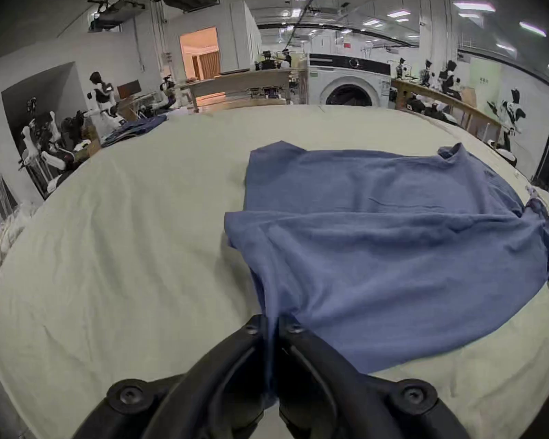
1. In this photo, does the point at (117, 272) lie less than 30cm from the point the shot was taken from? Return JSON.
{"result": true}
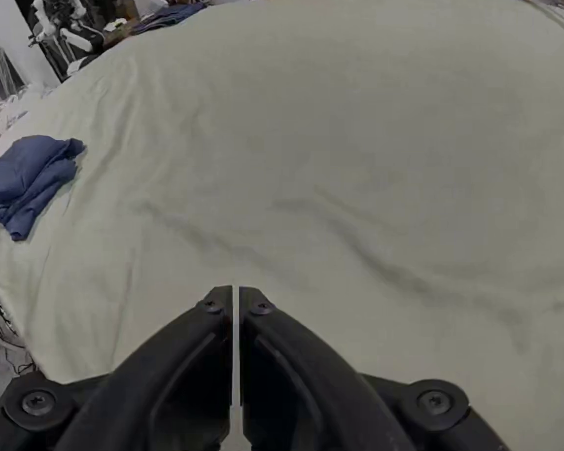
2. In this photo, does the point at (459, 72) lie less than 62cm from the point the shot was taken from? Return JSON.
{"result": true}
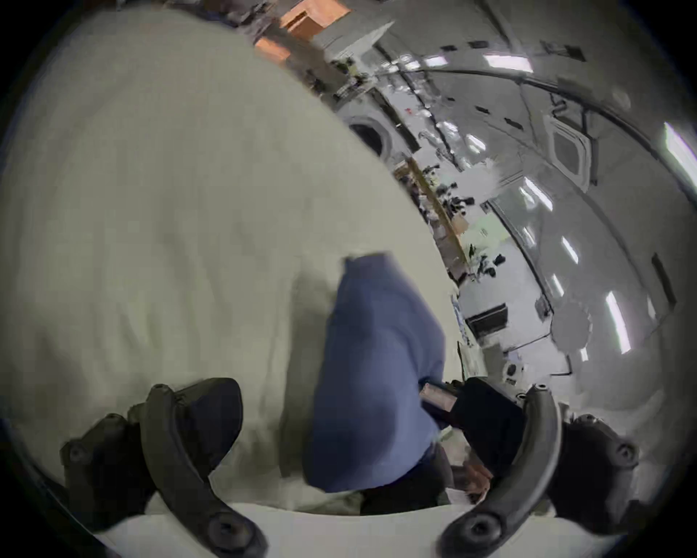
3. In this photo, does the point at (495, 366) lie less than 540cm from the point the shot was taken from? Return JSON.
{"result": true}
